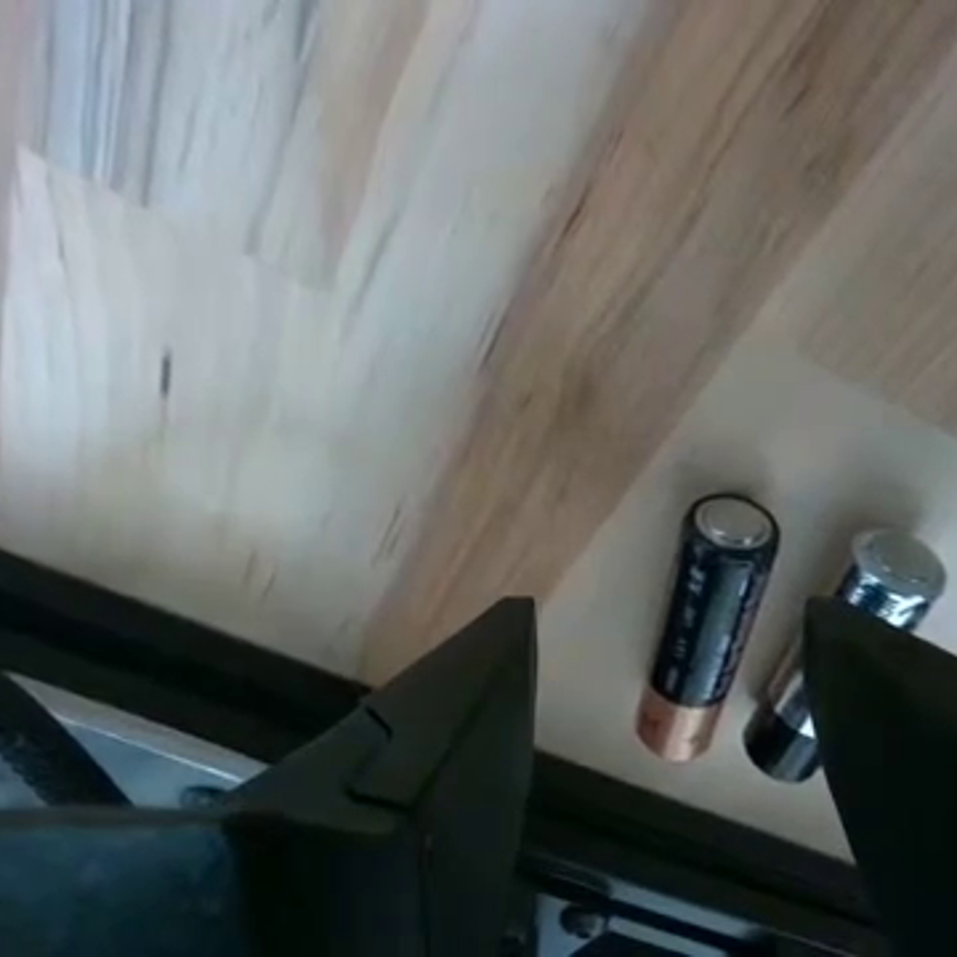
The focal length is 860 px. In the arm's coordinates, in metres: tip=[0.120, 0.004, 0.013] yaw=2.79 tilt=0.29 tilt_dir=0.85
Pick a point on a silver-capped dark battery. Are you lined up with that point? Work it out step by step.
Silver-capped dark battery: pixel (889, 578)
Where the gripper would land: (676, 555)
Error right in the image ≈ 0.030 m
Error up in the image ≈ -0.002 m
Image right, in the arm's axes = (cos(yaw), sin(yaw)) = (cos(2.79), sin(2.79)) = (-0.939, 0.344)
Image up, in the arm's axes = (-sin(yaw), cos(yaw)) = (-0.344, -0.939)
Move = error right × image right + error up × image up = 0.030 × (-0.939, 0.344) + (-0.002) × (-0.344, -0.939) = (-0.027, 0.012) m
Goal = tip + move = (0.120, 0.004) + (-0.027, 0.012) = (0.093, 0.016) m
Distance to move = √((-0.027)² + 0.012²) = 0.030 m
Lined up (within 0.02 m)? 0.030 ≥ 0.02, so no
